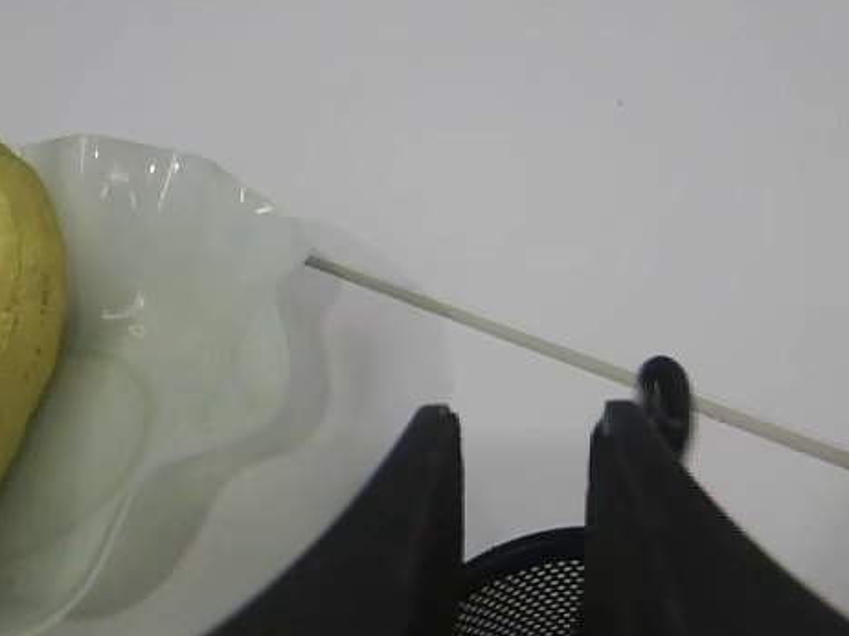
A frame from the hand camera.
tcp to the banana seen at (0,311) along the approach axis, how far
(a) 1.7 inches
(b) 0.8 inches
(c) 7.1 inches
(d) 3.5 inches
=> (c) 7.1 inches
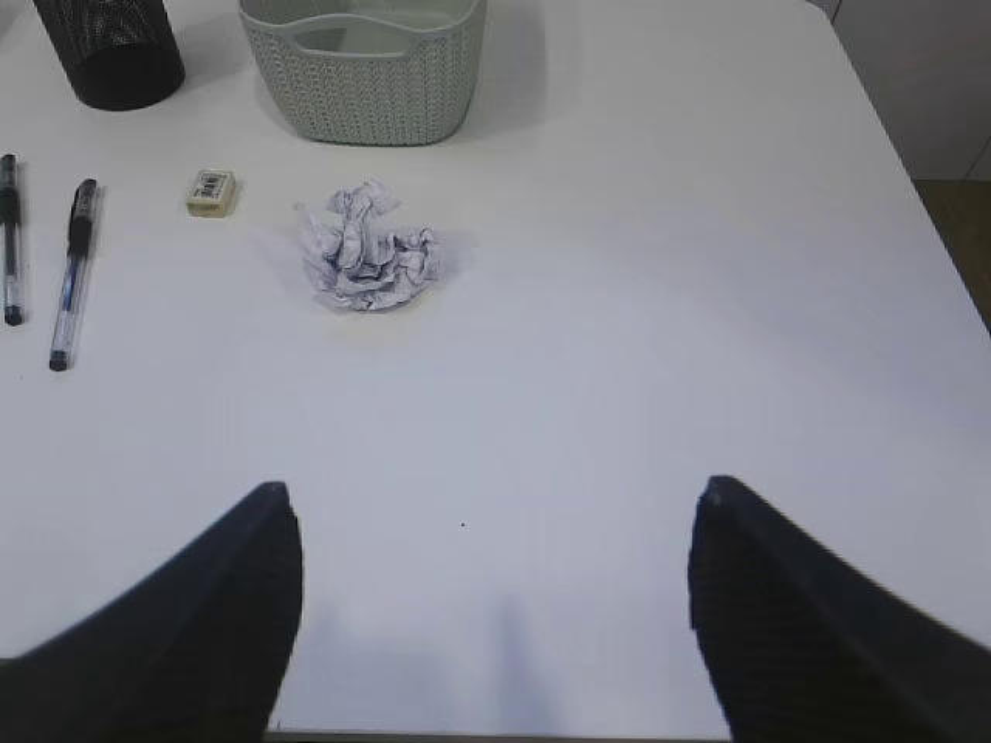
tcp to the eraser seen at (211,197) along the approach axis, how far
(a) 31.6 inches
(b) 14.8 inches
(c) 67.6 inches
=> (b) 14.8 inches
